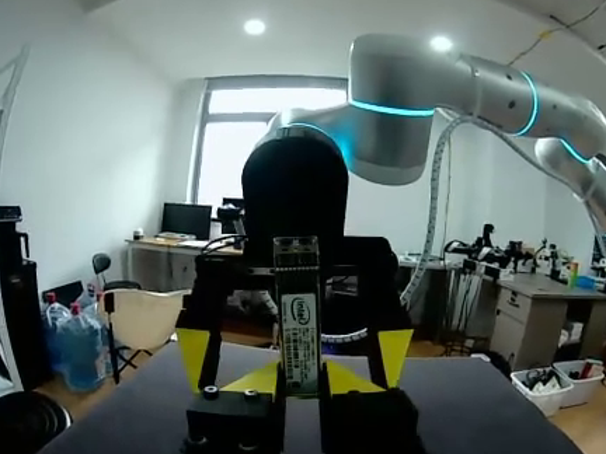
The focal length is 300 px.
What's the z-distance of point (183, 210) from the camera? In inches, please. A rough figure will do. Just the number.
119

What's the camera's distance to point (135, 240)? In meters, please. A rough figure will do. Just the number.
2.44

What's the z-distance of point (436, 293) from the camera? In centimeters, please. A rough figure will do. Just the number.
267

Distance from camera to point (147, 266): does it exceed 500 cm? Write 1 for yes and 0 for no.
0

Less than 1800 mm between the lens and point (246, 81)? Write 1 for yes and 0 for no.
0

